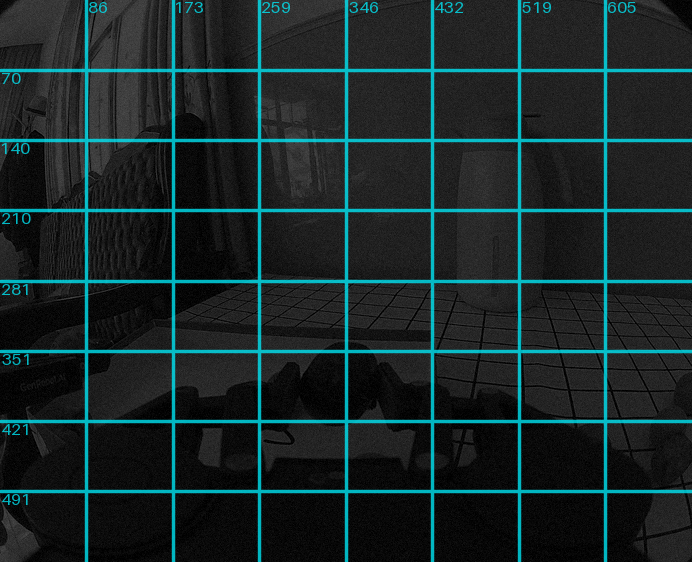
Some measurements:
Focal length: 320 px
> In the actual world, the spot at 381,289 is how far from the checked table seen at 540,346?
~28.5 cm
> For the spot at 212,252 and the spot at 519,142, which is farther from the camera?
The spot at 212,252
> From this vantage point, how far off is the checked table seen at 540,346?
~30.6 cm
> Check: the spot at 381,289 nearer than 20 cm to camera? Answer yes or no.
No
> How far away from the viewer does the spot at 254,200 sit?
~71.2 cm
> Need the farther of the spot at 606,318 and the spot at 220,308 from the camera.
The spot at 220,308
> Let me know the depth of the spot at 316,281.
~61.7 cm
